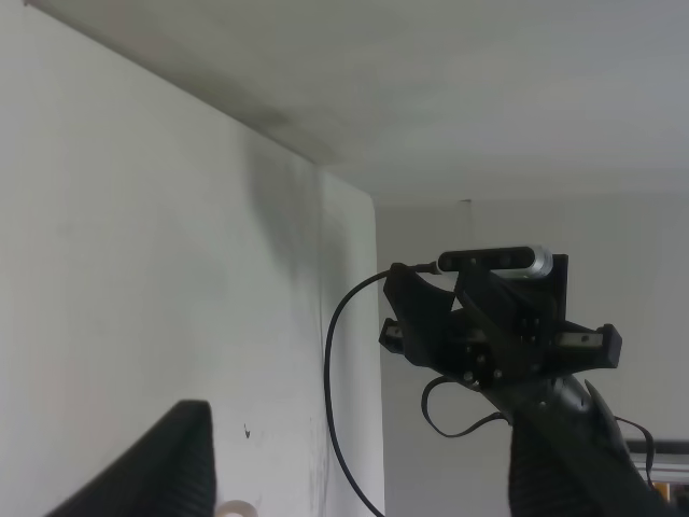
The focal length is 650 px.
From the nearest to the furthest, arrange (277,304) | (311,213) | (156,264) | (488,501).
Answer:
(156,264), (277,304), (311,213), (488,501)

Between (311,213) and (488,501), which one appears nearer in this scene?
(311,213)

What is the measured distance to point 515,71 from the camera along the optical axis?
0.380m

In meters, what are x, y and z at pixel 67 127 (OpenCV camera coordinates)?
(-0.118, -0.055, 0.282)

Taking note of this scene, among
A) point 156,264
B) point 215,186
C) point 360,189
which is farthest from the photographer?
point 360,189

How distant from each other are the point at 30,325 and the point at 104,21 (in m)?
0.143

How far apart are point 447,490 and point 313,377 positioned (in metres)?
0.378

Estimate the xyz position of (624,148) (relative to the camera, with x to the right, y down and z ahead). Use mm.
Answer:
(241, -92, 565)

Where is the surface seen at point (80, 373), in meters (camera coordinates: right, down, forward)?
(-0.113, 0.050, 0.282)

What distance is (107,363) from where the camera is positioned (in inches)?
11.81

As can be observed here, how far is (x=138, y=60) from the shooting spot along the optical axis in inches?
13.61

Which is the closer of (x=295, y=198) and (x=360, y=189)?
(x=295, y=198)

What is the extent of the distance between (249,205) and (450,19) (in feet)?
0.674

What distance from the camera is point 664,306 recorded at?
2.648 feet

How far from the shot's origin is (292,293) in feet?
1.763

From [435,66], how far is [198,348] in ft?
0.692

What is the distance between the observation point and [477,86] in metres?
0.405

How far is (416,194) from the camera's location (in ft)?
2.512

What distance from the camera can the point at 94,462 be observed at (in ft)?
0.947

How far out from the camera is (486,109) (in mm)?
450

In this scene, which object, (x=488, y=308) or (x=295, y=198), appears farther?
(x=295, y=198)

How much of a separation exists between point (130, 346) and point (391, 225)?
0.584 m

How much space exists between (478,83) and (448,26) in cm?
8.7
